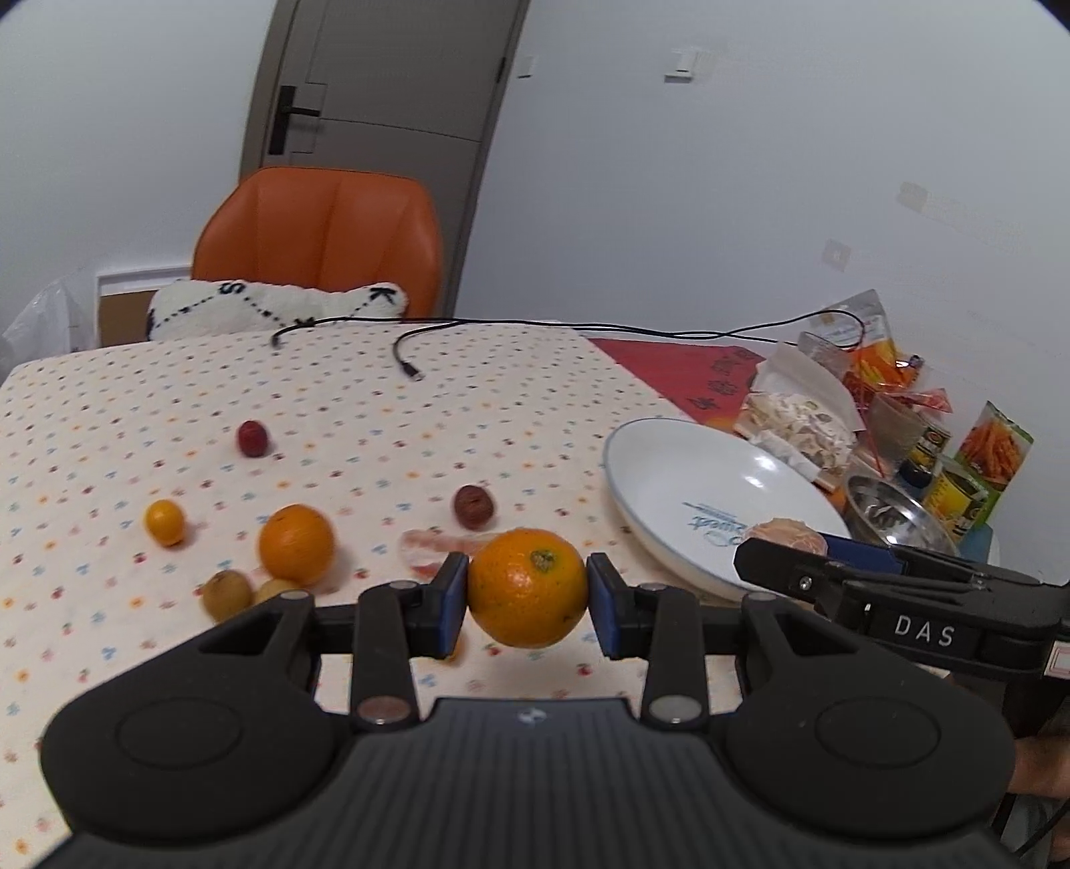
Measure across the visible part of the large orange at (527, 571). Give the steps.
Physical size ≈ 3.5 cm
Edge pixels: (527, 529), (527, 648)
Size in the image = 648 - 529 = 119 px
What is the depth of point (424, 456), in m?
0.352
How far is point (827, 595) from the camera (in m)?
0.141
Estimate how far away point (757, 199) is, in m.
0.877
